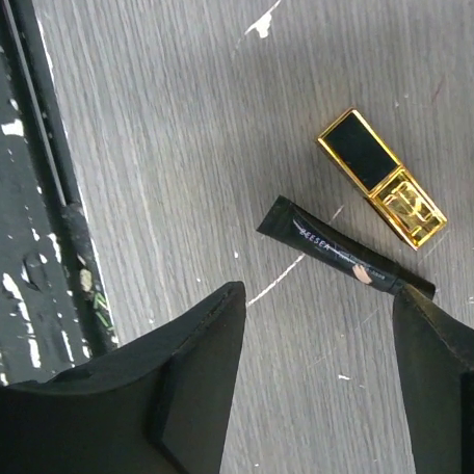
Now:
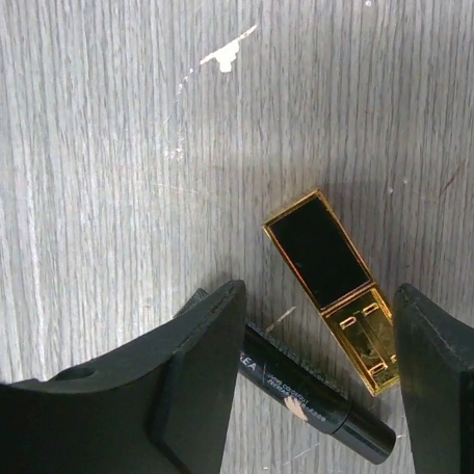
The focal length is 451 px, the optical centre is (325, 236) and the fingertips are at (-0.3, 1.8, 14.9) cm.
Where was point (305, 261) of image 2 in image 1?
[351, 159]
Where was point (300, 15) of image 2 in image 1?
out of view
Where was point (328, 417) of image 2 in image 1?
[386, 276]
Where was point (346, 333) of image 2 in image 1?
[389, 206]
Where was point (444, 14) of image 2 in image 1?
out of view
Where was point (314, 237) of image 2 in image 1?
[354, 142]
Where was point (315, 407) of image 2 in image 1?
[375, 269]
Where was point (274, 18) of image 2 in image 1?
out of view
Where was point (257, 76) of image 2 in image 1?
[287, 36]
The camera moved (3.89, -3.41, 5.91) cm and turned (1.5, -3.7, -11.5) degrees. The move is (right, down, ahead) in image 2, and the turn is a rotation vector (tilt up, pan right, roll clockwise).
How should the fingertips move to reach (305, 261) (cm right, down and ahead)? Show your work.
Same point in image 1: (351, 159)
Lens distortion: small
With the camera's turn undone = (351, 159) rotated by (-1.5, 3.7, 11.5) degrees = (394, 180)
Disparity in x = 394 - 305 = 89 px
Pixels from centre = 394 - 325 = 69 px
Depth = (focal length * move right - pixels from centre * move ahead) / disparity = (451 * 3.89 - 69 * 5.91) / 89 = (1754.39 - 407.79) / 89 = 1346.6 / 89 = 15.1 cm
Right of the camera = (x - centre x) * depth / focal length = (305 - 325) * 15.1 / 451 = -0.7 cm
Down from the camera = (y - centre y) * depth / focal length = (261 - 236) * 15.1 / 451 = 0.8 cm
Offset = (right, down, depth) - fingertips = (-0.7, 0.8, 15.1) - (-0.3, 1.8, 14.9) = (-0.4, -1.0, 0.2) cm
Between the fingers? maybe
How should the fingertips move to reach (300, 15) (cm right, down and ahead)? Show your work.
Same point in image 1: out of view, so can't triangulate
Estimated depth ~ 15.7 cm
Right of the camera = (x - centre x) * depth / focal length = (300 - 325) * 15.7 / 451 = -0.9 cm
Down from the camera = (y - centre y) * depth / focal length = (15 - 236) * 15.7 / 451 = -7.7 cm
Offset = (right, down, depth) - fingertips = (-0.9, -7.7, 15.7) - (-0.3, 1.8, 14.9) = (-0.6, -9.5, 0.8) cm
Between the fingers? no
